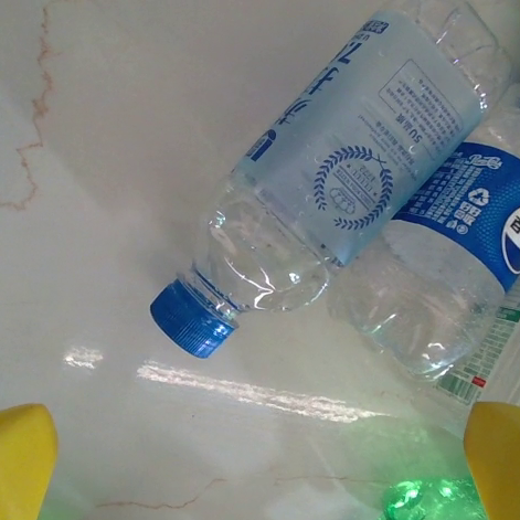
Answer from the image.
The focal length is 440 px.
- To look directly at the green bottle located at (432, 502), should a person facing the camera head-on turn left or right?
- Left
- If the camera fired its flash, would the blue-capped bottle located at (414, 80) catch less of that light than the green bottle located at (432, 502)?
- No
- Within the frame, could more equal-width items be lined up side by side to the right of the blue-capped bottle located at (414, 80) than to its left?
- No
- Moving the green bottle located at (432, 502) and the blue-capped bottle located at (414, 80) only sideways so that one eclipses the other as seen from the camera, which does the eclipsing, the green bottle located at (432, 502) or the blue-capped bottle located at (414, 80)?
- The blue-capped bottle
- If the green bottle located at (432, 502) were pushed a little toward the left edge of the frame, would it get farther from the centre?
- No
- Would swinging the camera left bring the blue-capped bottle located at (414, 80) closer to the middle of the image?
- No
